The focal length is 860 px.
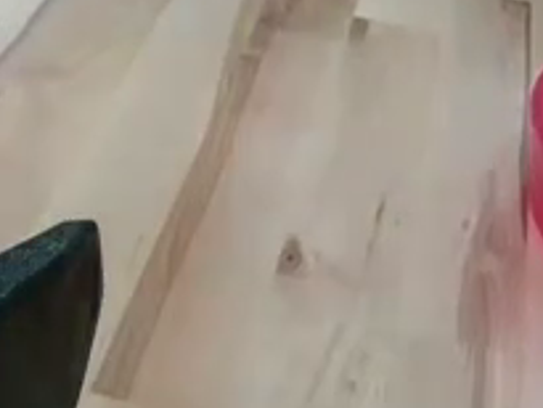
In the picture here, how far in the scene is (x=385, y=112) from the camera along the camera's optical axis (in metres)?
0.36

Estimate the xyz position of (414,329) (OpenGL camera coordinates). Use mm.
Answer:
(48, -41, -291)

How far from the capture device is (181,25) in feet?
1.31

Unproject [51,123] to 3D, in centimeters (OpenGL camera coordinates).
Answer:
(-8.8, 3.3, -35.0)

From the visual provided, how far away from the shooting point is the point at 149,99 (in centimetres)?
36.3

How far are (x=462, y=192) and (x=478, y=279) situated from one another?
42mm

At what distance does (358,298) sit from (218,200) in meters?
0.07

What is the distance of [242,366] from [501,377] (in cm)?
8.3

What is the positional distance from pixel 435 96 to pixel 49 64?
0.17 meters

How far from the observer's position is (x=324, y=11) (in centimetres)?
41.3

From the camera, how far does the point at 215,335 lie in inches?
11.31

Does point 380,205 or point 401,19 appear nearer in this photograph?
point 380,205

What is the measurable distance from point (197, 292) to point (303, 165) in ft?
0.24

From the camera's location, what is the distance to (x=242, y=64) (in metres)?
0.38

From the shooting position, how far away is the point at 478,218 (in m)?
0.33

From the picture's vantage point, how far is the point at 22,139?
34.3cm

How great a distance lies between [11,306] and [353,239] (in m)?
0.24

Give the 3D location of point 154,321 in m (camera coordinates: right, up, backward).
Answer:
(-0.037, -0.038, -0.290)

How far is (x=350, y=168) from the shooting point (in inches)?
13.44

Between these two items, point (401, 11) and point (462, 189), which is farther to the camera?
point (401, 11)
